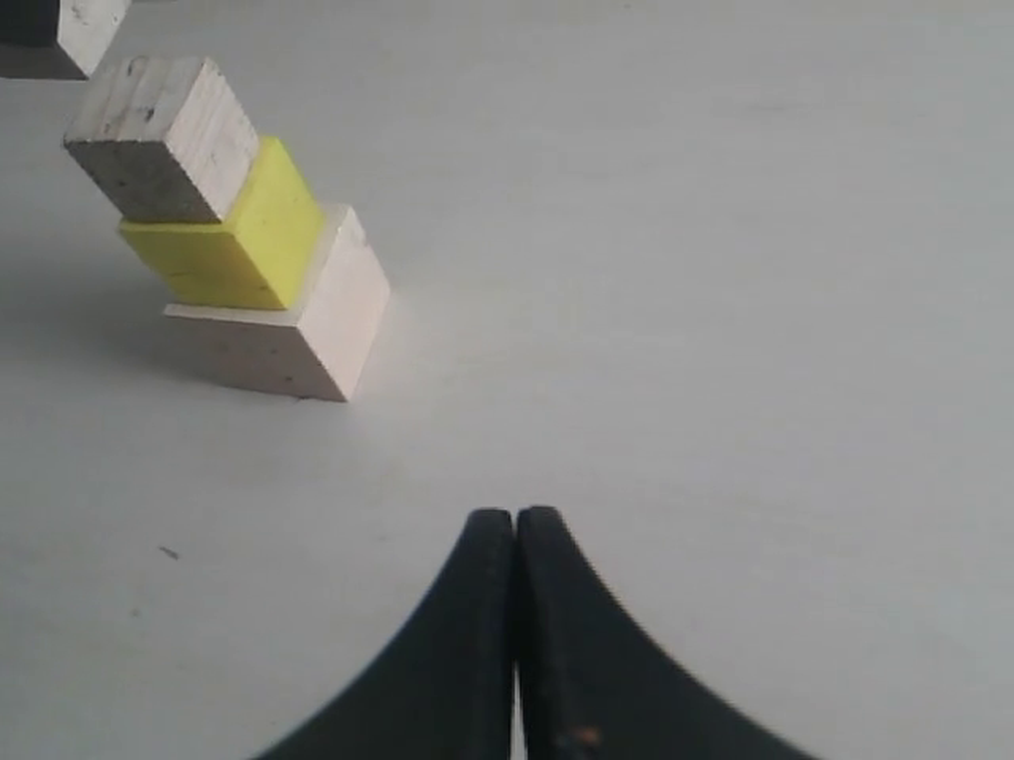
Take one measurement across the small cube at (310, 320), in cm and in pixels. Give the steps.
Actual size ≈ 11.7 cm
Opposite edges: (215, 379), (384, 275)
Apparent size = √((384 - 215)² + (379 - 275)²) = 198 px
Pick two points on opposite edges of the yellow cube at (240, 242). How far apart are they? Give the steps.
Actual size ≈ 8.3 cm
Opposite edges: (169, 285), (314, 199)
Apparent size = √((314 - 169)² + (285 - 199)²) = 169 px
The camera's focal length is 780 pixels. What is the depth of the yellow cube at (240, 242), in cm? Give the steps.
Distance from the camera = focal length · actual size / apparent size = 780 · 8.3 / 169 = 38.3 cm
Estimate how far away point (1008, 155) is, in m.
0.46
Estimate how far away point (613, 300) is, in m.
0.46
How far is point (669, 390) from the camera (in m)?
0.42
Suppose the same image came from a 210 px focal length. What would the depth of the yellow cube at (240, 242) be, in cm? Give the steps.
Distance from the camera = focal length · actual size / apparent size = 210 · 8.3 / 169 = 10.3 cm
